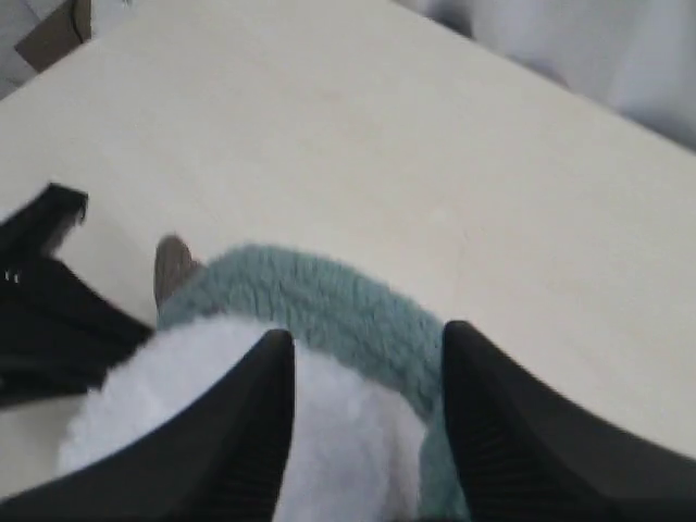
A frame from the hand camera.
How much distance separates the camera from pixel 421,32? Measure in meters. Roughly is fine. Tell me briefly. Looking through the camera, pixel 421,32 is about 0.47 m away.
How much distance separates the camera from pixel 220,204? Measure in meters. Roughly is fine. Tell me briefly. Looking through the camera, pixel 220,204 is about 0.41 m away.
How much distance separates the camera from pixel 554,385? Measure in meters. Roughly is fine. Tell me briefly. Looking through the camera, pixel 554,385 is about 0.32 m away.
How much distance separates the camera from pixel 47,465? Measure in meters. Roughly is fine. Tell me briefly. Looking through the camera, pixel 47,465 is about 0.34 m away.
